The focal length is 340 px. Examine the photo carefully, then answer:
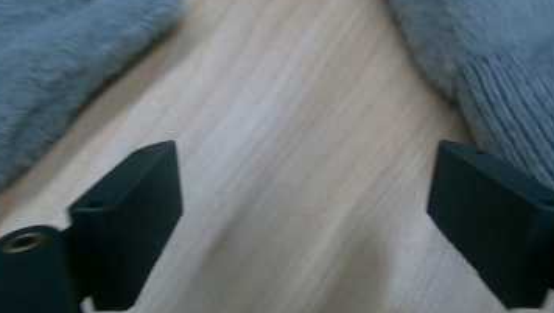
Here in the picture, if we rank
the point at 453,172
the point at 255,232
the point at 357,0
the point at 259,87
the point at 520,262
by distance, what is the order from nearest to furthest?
the point at 520,262 < the point at 453,172 < the point at 255,232 < the point at 259,87 < the point at 357,0

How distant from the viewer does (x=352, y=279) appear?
0.373 ft

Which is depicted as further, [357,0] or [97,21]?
[357,0]

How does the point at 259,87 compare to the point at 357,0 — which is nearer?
the point at 259,87

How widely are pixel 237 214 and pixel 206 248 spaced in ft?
0.053

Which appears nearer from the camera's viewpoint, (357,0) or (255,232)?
(255,232)

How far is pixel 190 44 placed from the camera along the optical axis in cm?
15.9

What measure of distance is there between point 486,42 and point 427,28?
2.5 cm

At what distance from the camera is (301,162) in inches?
5.21

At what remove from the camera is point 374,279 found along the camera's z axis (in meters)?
0.114

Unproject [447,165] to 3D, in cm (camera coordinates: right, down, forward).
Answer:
(4.7, 0.3, 9.2)

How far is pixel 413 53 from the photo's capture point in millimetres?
156

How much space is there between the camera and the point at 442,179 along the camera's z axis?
9.5 centimetres

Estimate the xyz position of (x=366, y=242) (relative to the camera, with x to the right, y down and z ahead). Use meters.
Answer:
(0.032, 0.031, 0.119)

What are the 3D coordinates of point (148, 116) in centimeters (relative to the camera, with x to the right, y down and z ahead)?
(-5.3, -1.7, 14.2)

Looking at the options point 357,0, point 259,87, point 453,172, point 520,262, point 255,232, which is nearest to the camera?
point 520,262

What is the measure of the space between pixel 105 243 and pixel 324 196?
0.079 metres

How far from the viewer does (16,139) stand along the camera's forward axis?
12.6cm

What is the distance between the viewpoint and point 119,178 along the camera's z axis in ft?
0.257

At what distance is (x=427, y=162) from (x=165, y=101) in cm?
11.0

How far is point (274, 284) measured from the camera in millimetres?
113

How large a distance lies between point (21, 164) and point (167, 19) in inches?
3.23

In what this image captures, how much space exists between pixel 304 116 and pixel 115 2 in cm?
9.1
